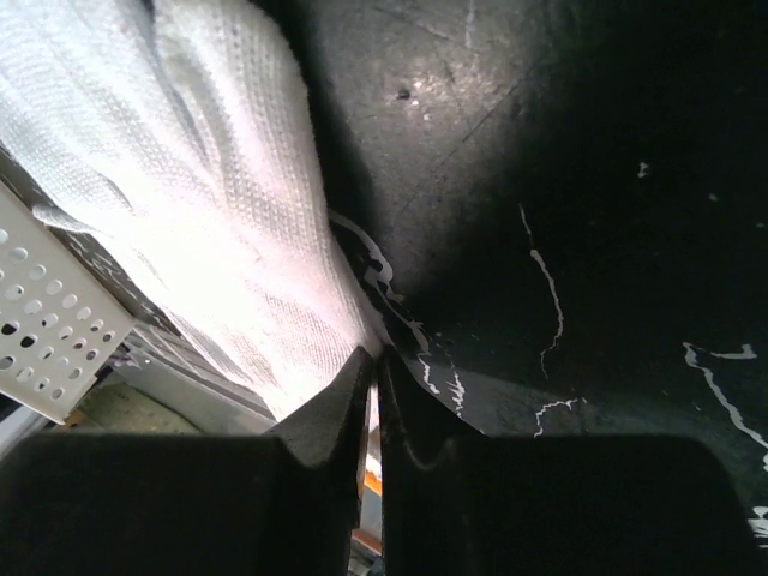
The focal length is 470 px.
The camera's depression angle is 29 deg.
